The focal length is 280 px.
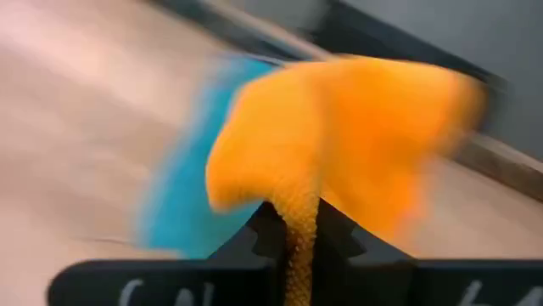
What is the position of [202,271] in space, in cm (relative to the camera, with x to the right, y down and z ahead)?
(-0.9, 1.5, 3.5)

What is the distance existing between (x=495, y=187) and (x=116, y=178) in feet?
1.227

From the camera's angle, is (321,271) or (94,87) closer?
(321,271)

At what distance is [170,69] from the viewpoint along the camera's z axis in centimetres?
27.2

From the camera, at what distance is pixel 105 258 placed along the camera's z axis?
26.3 centimetres

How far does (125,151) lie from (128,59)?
3.54 inches

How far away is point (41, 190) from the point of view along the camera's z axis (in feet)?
0.862

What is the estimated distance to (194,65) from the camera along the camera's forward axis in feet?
0.893

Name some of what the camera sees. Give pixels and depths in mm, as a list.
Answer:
- orange towel (299,223): 79 mm

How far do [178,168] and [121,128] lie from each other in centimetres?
6.8

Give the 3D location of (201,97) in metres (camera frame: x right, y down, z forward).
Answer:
(-0.068, -0.055, 0.270)

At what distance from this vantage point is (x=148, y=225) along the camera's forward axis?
266 mm

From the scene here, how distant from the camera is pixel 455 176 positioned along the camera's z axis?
0.276m

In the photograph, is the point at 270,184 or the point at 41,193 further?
the point at 41,193

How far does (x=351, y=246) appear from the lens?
2.45 inches

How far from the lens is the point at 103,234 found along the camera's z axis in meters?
0.264

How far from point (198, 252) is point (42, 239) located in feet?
0.485
